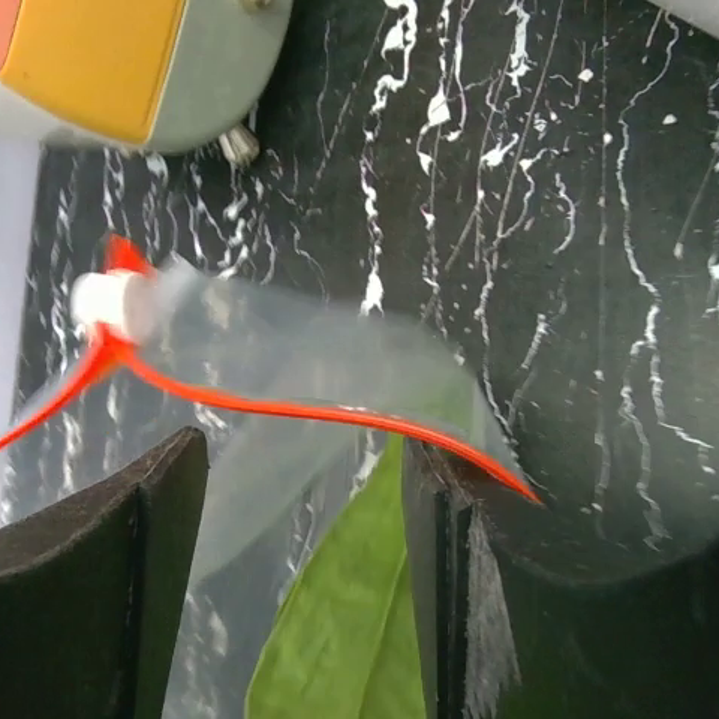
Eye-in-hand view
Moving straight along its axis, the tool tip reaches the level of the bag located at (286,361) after 17.6 centimeters.
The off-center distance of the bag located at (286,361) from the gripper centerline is 2.0 centimeters to the left.
